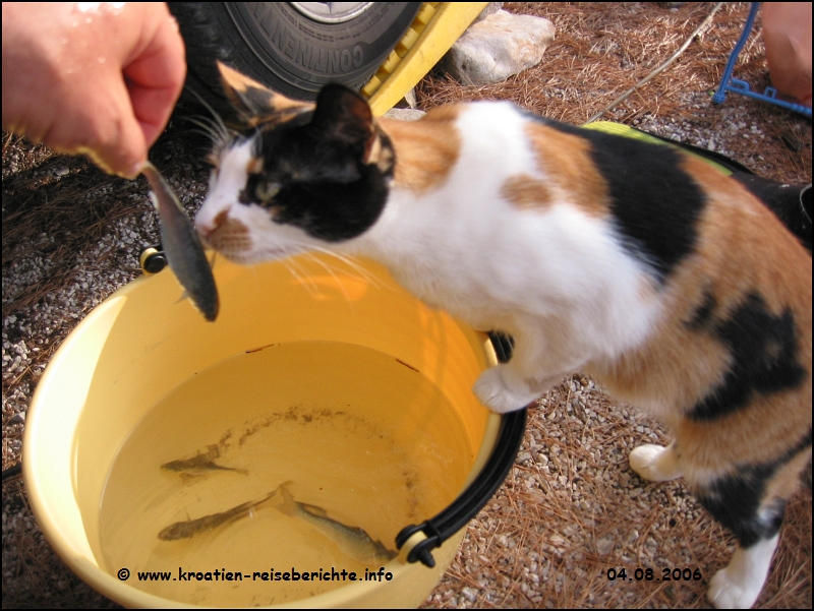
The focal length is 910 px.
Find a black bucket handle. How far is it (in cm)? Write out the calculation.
Pixel: (479, 485)
Opposite edges: (426, 564), (512, 341)
Apparent size = √((512 − 426)² + (564 − 341)²) = 239 px
Physical size ≈ 12.8 cm
Depth = focal length × physical size / apparent size = 910 × 12.8 / 239 = 48.7 cm
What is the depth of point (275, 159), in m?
0.48
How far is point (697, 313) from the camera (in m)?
0.50
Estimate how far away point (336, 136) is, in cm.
45.9
